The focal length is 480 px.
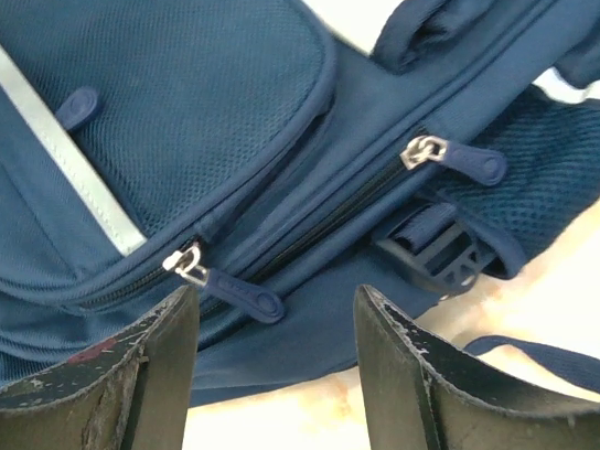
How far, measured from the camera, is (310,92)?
6.41 inches

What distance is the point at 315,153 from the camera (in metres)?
0.174

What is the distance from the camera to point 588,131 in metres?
0.183

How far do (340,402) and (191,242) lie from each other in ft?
0.365

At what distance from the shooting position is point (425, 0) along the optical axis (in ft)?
0.542

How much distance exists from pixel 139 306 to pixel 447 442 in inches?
4.94

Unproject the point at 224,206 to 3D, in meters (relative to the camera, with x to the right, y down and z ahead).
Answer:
(-0.025, -0.006, 0.159)

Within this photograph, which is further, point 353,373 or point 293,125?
point 353,373

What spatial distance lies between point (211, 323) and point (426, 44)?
5.06 inches

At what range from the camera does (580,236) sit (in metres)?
0.236

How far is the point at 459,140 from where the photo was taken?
0.593 feet

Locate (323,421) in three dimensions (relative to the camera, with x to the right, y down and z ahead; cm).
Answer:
(1.1, 9.0, 21.7)

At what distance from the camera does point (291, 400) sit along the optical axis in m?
0.223

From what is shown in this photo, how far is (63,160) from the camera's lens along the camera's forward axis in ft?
0.566

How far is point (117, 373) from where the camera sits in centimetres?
8.2

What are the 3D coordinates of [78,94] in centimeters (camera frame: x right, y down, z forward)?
(-8.6, -5.1, 18.4)

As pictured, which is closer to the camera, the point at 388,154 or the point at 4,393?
the point at 4,393

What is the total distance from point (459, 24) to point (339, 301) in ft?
0.349

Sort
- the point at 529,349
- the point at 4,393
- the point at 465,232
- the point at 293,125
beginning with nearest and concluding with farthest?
the point at 4,393 < the point at 293,125 < the point at 465,232 < the point at 529,349

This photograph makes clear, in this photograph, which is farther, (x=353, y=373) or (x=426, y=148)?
(x=353, y=373)

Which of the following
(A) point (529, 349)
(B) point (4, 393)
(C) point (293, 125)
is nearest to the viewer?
(B) point (4, 393)

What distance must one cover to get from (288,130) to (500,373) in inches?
4.04

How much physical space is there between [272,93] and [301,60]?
0.051ft
